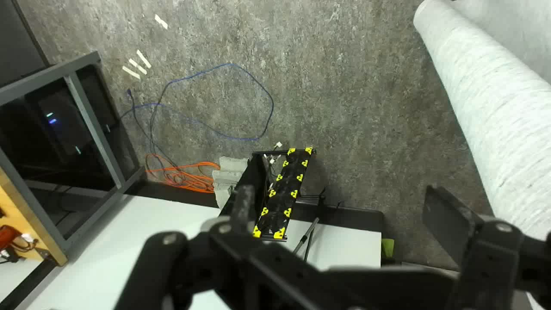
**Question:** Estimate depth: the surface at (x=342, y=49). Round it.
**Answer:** About 147 cm.

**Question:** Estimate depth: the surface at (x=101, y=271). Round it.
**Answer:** About 171 cm.

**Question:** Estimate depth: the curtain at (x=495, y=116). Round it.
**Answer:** About 40 cm.

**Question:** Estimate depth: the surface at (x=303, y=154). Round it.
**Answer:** About 180 cm.

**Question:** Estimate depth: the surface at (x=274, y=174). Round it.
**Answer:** About 176 cm.

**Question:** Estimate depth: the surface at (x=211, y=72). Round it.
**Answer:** About 174 cm.

